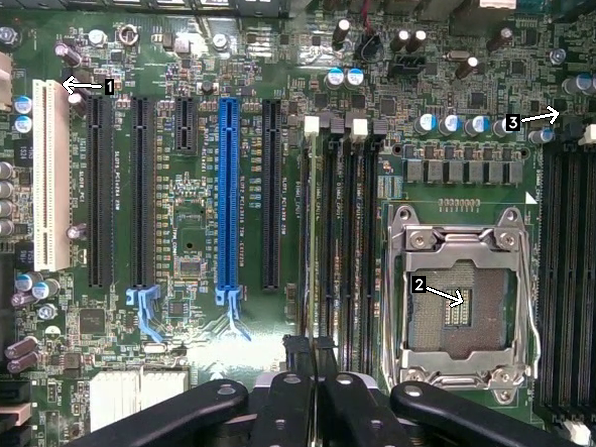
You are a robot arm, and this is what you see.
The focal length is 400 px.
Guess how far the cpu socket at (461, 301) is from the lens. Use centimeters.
20.2 cm
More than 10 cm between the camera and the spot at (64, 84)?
yes
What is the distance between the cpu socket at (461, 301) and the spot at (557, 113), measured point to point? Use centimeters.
11.0 cm
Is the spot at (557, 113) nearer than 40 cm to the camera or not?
yes
